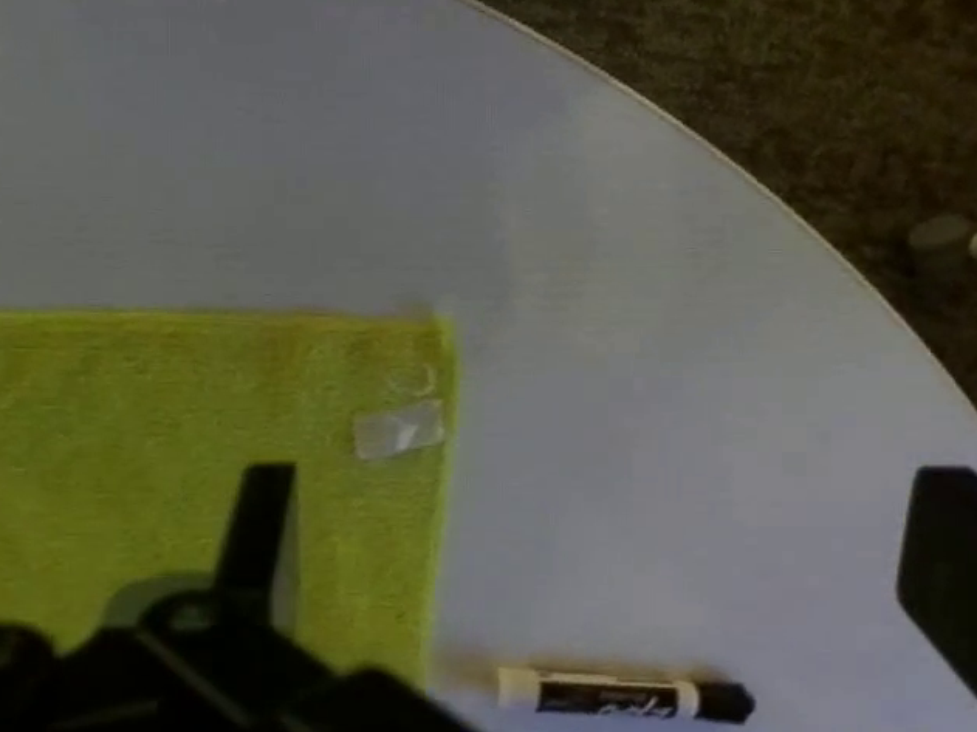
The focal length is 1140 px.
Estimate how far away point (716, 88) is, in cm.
122.5
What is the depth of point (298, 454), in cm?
46.2
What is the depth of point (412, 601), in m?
0.487
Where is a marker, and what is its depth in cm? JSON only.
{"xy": [589, 694], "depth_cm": 50.1}
